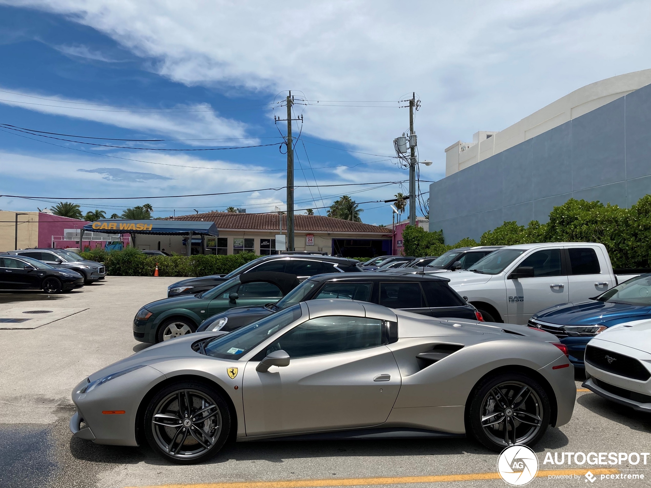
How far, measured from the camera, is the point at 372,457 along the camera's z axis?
4.12 m

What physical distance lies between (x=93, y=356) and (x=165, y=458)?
4.86 meters

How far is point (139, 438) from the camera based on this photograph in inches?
157

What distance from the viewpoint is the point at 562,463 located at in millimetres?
4070

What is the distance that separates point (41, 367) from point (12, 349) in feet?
5.61

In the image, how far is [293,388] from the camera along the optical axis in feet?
12.9

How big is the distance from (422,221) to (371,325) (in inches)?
1346

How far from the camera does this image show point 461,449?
4.28 metres

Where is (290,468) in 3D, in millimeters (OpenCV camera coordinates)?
(-288, 1824, 3891)

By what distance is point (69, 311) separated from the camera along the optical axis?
13148mm

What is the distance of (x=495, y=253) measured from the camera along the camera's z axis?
10219mm

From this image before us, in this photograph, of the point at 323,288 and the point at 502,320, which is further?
the point at 502,320

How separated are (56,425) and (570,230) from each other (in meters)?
13.5

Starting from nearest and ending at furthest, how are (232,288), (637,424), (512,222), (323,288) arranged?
1. (637,424)
2. (323,288)
3. (232,288)
4. (512,222)

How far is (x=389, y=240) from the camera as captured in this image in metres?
44.5

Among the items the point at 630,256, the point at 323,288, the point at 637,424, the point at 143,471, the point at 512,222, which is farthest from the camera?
the point at 512,222

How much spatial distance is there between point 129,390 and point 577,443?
13.3ft

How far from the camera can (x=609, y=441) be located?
4520 mm

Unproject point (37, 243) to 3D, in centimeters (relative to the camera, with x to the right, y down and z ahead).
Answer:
(-2983, -1, 4956)

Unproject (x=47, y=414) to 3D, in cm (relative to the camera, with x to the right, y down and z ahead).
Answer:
(-304, 186, 523)

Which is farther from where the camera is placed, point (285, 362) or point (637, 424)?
point (637, 424)

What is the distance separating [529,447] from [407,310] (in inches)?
95.9

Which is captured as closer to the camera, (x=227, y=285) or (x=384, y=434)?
(x=384, y=434)
